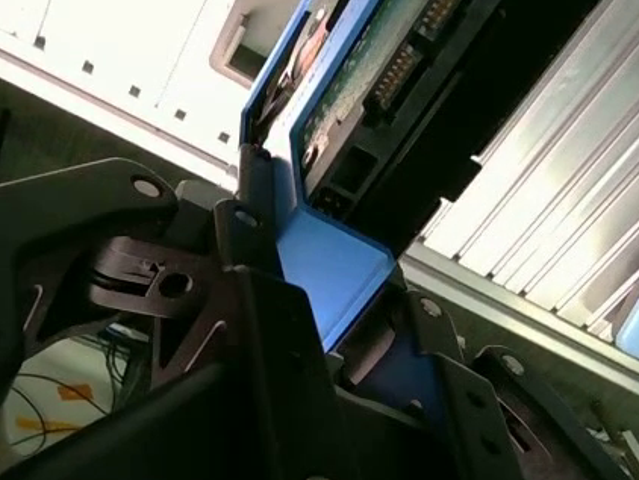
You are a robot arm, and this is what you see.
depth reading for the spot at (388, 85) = 126 millimetres
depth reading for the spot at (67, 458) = 61 millimetres
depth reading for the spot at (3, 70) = 452 millimetres
